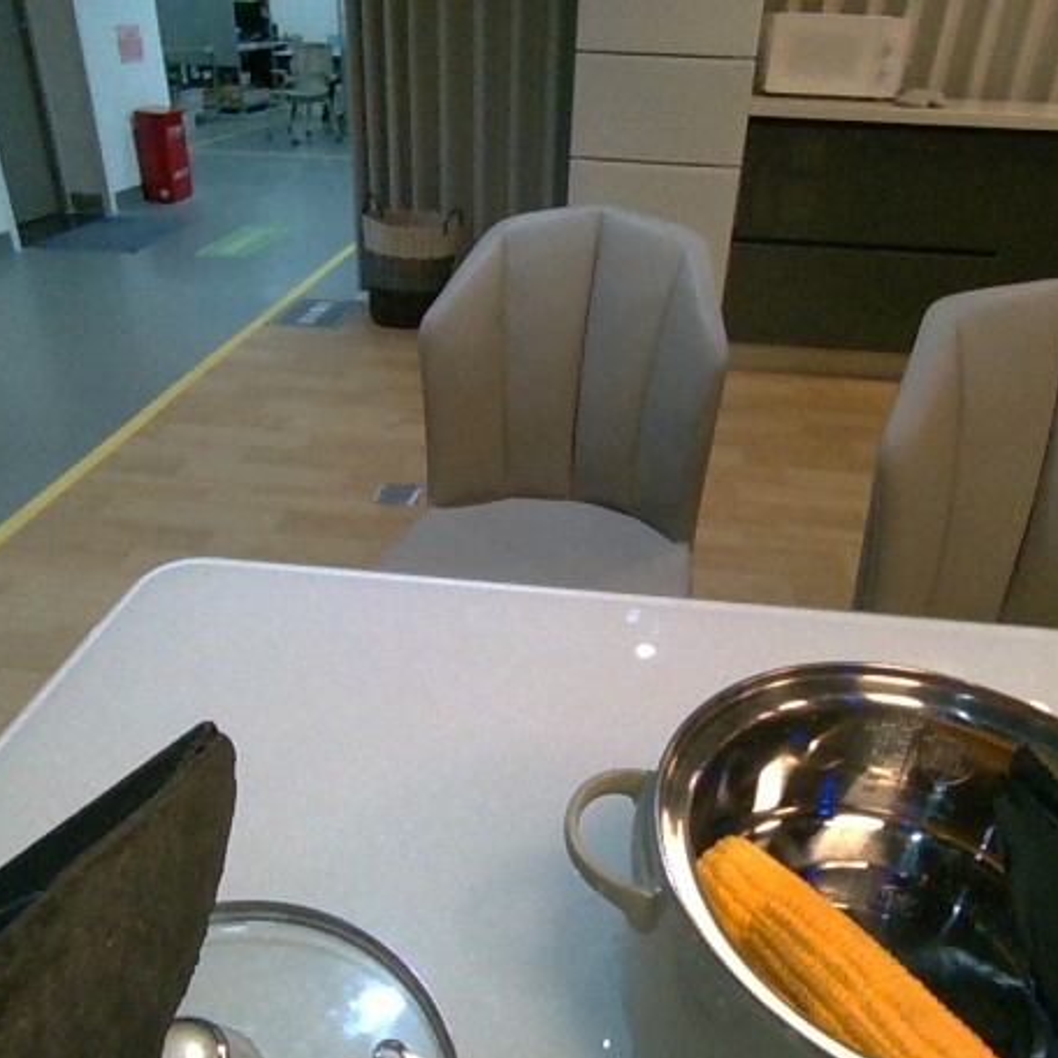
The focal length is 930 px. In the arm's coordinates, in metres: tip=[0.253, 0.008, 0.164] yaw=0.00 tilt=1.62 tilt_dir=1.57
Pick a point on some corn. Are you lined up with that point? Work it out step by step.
Corn: pixel (843, 970)
Where the gripper would land if it went straight down: below the picture
Offset right in the picture ≈ 0.117 m
Offset up in the picture ≈ 0.154 m
Picture right, in the arm's axes = (cos(yaw), sin(yaw)) = (cos(0.00), sin(0.00)) = (1.000, 0.000)
Picture up, in the arm's axes = (-sin(yaw), cos(yaw)) = (0.000, 1.000)
Move = offset right × picture right + offset up × picture up = 0.117 × (1.000, 0.000) + 0.154 × (0.000, 1.000) = (0.117, 0.154) m
Goal = tip + move = (0.253, 0.008) + (0.117, 0.154) = (0.370, 0.162) m
Distance to move = √(0.117² + 0.154²) = 0.193 m
Lined up (within 0.02 m)? 0.193 ≥ 0.02, so no
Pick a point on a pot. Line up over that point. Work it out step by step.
Pot: pixel (680, 1022)
Where the gripper would land if it went straight down: below the picture
Offset right in the picture ≈ 0.062 m
Offset up in the picture ≈ 0.161 m
Picture right, in the arm's axes = (cos(yaw), sin(yaw)) = (cos(0.00), sin(0.00)) = (1.000, 0.000)
Picture up, in the arm's axes = (-sin(yaw), cos(yaw)) = (0.000, 1.000)
Move = offset right × picture right + offset up × picture up = 0.062 × (1.000, 0.000) + 0.161 × (0.000, 1.000) = (0.062, 0.161) m
Goal = tip + move = (0.253, 0.008) + (0.062, 0.161) = (0.315, 0.169) m
Distance to move = √(0.062² + 0.161²) = 0.173 m
Lined up before moving (within 0.02 m)? 0.173 ≥ 0.02, so no
